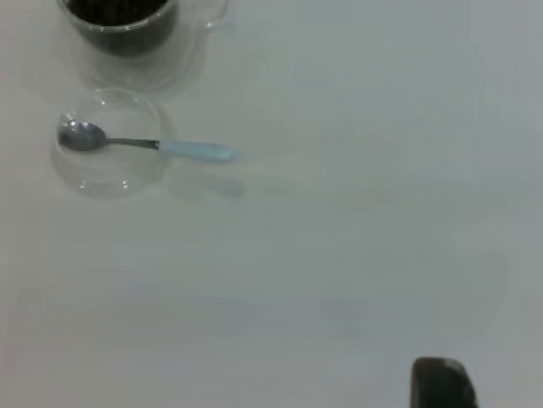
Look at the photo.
Give me the range from the camera to the cup lid at (x=111, y=144). No need to be exact.
I'd say 57 cm.

Need depth of the blue spoon at (x=150, y=144) from the camera. No need to be exact.
The camera is 57 cm from the blue spoon at (x=150, y=144).

Tell me the distance between point (x=155, y=262) and point (x=233, y=162). No need to be exact.
About 9 cm apart.

What's the distance from my viewpoint to the coffee cup at (x=124, y=7)? No need to be exact.
It's about 57 cm away.

How far is it from the coffee cup at (x=124, y=7) over to the cup lid at (x=111, y=144)? No need to be exact.
~10 cm

Camera-to-point (x=442, y=279) range? No need to be exact.
Somewhere near 51 cm.

How far does point (x=442, y=279) sit from point (x=289, y=399)? No need to be exact.
Straight line: 12 cm.

